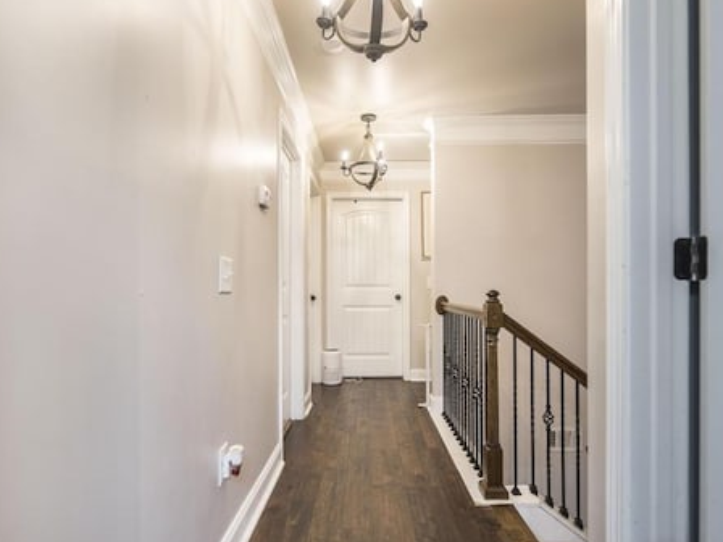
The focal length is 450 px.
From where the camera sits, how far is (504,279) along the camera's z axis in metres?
3.78

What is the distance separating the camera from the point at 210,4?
1.54m

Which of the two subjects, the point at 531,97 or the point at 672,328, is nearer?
the point at 672,328

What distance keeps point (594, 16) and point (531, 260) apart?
2934 millimetres

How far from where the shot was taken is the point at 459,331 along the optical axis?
3283 mm

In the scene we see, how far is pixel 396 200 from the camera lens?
510cm

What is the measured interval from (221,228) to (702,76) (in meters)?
1.43

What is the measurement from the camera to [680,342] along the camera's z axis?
2.96 feet

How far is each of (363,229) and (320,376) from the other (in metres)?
1.71

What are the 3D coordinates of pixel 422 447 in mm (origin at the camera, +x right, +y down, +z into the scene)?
(396, 1157, 2877)

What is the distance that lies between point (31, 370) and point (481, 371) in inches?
94.1

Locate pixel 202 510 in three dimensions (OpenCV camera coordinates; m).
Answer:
(-0.50, 0.76, 1.39)

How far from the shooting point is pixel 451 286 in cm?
378

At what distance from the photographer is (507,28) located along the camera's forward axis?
2518 mm

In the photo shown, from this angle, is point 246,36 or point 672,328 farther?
point 246,36

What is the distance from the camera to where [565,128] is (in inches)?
149

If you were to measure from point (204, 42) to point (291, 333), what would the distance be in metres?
2.29

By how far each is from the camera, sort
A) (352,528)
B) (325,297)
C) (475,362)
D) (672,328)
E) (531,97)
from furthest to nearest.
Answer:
(325,297) → (531,97) → (475,362) → (352,528) → (672,328)

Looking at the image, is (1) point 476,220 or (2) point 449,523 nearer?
(2) point 449,523

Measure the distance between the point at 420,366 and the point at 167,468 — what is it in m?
4.11

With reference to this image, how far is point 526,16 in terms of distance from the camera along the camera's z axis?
2.41m

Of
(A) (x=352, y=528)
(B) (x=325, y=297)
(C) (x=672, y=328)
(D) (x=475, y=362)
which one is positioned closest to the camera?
(C) (x=672, y=328)

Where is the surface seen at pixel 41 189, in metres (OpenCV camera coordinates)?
(-0.52, -0.13, 0.73)
